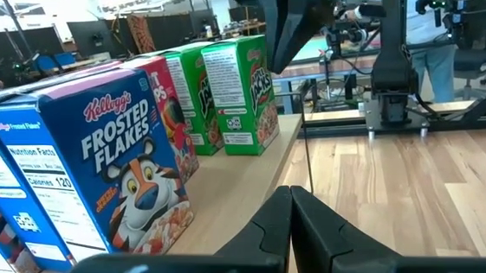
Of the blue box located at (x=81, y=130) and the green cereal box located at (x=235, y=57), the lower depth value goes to the blue box.
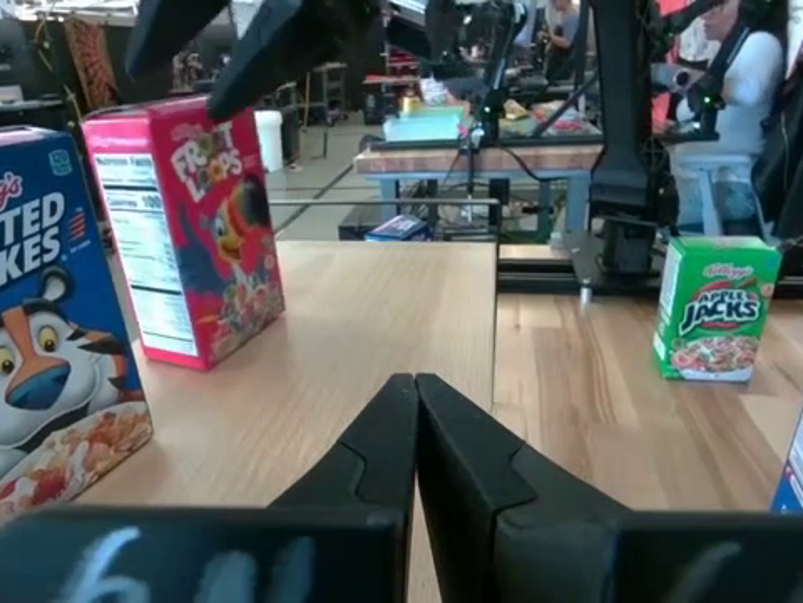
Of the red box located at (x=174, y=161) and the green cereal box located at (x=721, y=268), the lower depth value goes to the red box.
